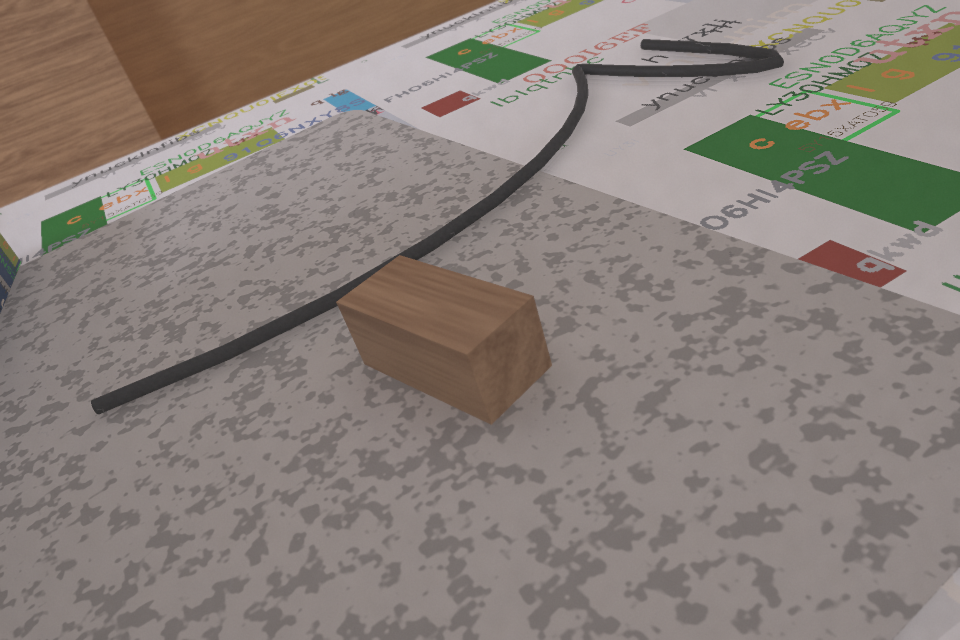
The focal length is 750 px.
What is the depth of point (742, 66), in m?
0.317
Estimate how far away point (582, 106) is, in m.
0.327
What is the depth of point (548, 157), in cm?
29.8
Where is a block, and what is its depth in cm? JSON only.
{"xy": [448, 335], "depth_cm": 18.3}
